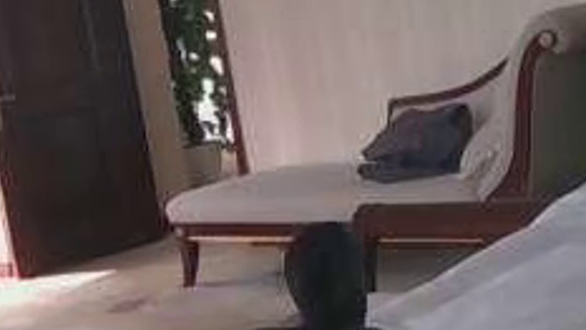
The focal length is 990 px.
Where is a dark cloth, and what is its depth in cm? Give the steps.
Location: (418, 147)
Endpoints: (363, 151), (470, 136)
Span in the image = √((470 − 363)² + (151 − 136)²) = 108 px
Real span ≈ 40.2 cm
Depth = focal length × real span / span in the image = 990 × 40.2 / 108 = 368.5 cm
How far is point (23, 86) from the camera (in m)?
5.091
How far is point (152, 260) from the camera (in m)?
4.841
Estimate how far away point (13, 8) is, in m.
5.092
